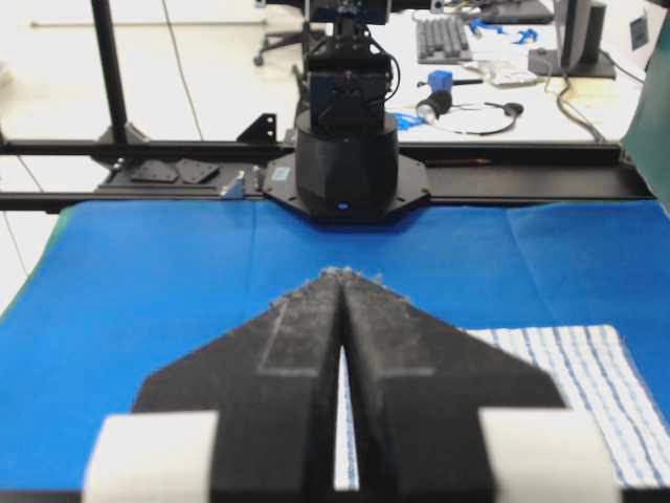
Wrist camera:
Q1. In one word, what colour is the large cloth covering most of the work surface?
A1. Blue

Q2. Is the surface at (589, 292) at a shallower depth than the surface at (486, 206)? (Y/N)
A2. Y

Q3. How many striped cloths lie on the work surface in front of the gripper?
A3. One

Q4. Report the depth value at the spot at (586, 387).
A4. 55.6 cm

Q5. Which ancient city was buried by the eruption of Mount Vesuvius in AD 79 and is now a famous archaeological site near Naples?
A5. Pompeii

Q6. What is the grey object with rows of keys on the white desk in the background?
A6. A computer keyboard

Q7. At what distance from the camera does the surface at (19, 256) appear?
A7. 73.8 cm

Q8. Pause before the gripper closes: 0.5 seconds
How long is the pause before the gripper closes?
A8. 0.5 seconds

